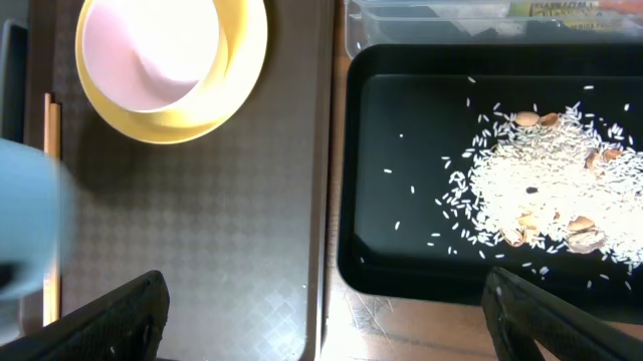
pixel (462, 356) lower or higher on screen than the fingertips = lower
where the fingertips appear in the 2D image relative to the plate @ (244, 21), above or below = below
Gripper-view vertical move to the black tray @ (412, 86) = up
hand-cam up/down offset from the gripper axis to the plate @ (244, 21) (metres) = up 0.08
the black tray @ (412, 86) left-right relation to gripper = right
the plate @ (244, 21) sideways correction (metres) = left 0.07
